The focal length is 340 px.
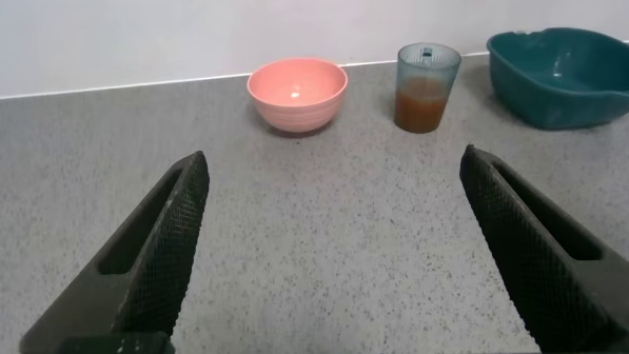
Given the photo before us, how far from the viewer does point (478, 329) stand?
30.5 cm

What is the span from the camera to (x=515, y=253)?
0.09 meters

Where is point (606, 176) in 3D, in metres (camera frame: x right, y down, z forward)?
(0.375, -0.001, 0.438)

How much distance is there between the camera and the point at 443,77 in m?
0.45

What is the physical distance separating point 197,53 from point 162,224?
0.63 m

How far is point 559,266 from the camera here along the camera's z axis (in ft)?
0.25

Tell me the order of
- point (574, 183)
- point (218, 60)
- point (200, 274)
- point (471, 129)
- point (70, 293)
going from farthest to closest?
point (218, 60)
point (471, 129)
point (574, 183)
point (200, 274)
point (70, 293)

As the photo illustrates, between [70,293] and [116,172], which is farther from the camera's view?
[116,172]

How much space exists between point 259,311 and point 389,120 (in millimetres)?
352

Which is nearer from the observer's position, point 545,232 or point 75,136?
point 545,232

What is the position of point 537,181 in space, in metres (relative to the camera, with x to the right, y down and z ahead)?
(0.285, 0.006, 0.435)

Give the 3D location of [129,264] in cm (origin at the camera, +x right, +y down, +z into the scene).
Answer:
(-4.3, 2.0, 7.8)

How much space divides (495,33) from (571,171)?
36.7 cm

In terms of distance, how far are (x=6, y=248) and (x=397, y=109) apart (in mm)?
528

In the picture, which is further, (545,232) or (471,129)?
(471,129)

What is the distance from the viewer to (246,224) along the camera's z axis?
39.7 centimetres

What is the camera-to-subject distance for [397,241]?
0.37 m

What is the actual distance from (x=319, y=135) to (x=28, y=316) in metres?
0.40

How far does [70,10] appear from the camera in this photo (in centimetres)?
56.5

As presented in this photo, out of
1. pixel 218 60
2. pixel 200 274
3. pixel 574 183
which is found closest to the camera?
pixel 200 274

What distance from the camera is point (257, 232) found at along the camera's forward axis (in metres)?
0.39

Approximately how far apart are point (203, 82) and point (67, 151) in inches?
10.22

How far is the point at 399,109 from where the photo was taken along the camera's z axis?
1.653ft
